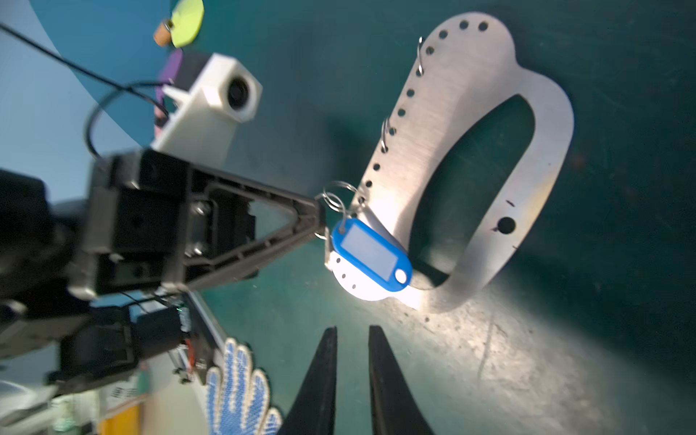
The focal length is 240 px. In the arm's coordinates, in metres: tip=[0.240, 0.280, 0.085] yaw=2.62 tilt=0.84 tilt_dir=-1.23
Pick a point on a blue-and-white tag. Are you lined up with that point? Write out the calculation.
Blue-and-white tag: at (371, 254)
Spot straight below the gripper: (424, 288)
Gap right in the picture ≈ -0.020 m
Gap up in the picture ≈ 0.022 m
Picture right, in the arm's axes = (cos(yaw), sin(yaw)) = (cos(2.62), sin(2.62)) = (-0.867, 0.498)
Picture up, in the arm's axes = (-sin(yaw), cos(yaw)) = (-0.498, -0.867)
Move = gap right × picture right + gap up × picture up = -0.020 × (-0.867, 0.498) + 0.022 × (-0.498, -0.867) = (0.006, -0.029) m
New position = tip + move = (0.240, 0.280) + (0.006, -0.029) = (0.246, 0.251) m
Length of the move = √(0.006² + (-0.029)²) = 0.030 m
Lined up (within 0.02 m)? 0.030 ≥ 0.02, so no
